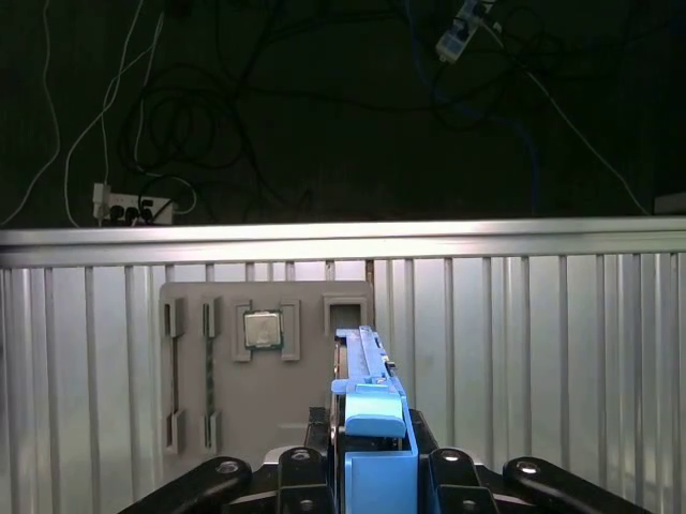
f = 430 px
Let me know the depth of the spot at pixel (x=333, y=74). Report lengths in feet. Number only.
4
When you look at this photo, can you tell me which of the two, the square chip at (x=262, y=331) or the disk at (x=374, y=411), is positioned farther away from the camera that took it?
square chip
What's the distance from my viewpoint to the spot at pixel (x=83, y=69)? Report lengths in feet. Number only.
4
which of the spot at pixel (x=418, y=84) and the spot at pixel (x=219, y=390) does the camera see from farther away
spot at pixel (x=418, y=84)
